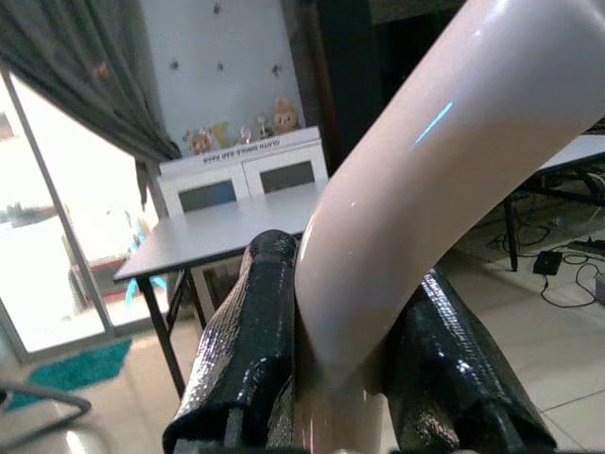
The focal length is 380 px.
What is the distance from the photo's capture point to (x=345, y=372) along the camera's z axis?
68 millimetres

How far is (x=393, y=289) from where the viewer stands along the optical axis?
0.062 m

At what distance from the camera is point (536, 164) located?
0.263 feet

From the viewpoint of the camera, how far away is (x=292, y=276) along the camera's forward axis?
0.239 ft

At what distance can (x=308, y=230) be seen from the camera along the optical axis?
0.228ft

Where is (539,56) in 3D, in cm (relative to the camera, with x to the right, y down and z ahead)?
(4.4, -3.1, 7.0)

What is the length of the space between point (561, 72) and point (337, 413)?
3.01 inches

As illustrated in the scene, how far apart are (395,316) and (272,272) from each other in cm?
2.4

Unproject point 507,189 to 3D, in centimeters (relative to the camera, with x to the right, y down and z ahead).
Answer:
(3.9, -0.6, 7.2)

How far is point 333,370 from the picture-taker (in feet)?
0.222

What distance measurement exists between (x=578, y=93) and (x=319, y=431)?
0.082 m

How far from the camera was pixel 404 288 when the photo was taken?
0.204 feet

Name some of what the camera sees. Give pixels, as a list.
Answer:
- dustpan handle (425,181)

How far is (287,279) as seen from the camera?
0.071 m
